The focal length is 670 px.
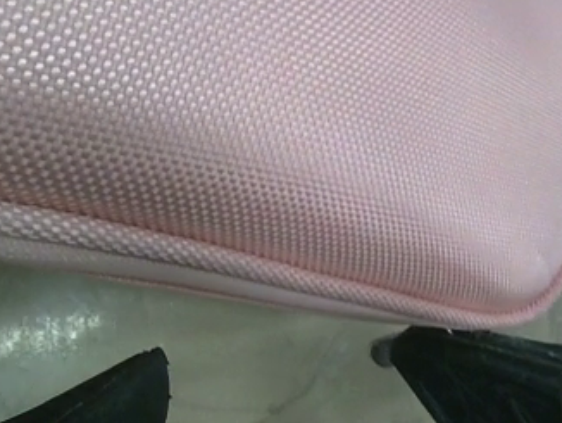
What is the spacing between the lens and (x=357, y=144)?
12.8cm

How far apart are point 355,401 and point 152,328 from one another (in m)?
0.101

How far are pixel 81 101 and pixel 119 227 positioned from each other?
0.019 meters

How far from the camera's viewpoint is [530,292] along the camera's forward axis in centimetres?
17.0

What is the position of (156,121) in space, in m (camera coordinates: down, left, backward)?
(-0.013, 0.018, -0.106)

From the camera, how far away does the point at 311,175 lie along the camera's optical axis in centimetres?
12.1

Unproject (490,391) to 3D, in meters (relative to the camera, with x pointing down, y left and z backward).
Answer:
(0.051, -0.059, -0.183)

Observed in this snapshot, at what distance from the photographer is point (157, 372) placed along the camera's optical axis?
144mm

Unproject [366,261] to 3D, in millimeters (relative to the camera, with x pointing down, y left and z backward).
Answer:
(10, -17, -132)

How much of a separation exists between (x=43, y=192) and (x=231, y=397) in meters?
0.148

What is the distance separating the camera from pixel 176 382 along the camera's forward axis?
0.219 meters

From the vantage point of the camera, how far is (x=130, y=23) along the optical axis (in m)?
0.106

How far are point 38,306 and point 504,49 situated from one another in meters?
0.138

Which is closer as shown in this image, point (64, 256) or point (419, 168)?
point (64, 256)

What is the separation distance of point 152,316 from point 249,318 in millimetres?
36

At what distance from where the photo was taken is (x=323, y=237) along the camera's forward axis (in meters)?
0.125

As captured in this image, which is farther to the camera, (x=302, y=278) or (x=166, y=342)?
(x=166, y=342)

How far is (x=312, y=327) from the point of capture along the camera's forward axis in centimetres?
25.5

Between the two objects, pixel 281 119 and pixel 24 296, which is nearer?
pixel 281 119

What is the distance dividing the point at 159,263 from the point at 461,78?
0.080 m

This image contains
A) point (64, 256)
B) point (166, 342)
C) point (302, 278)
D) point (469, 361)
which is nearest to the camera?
point (64, 256)

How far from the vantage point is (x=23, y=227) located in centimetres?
9.9

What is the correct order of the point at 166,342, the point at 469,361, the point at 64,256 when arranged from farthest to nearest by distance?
the point at 166,342
the point at 469,361
the point at 64,256
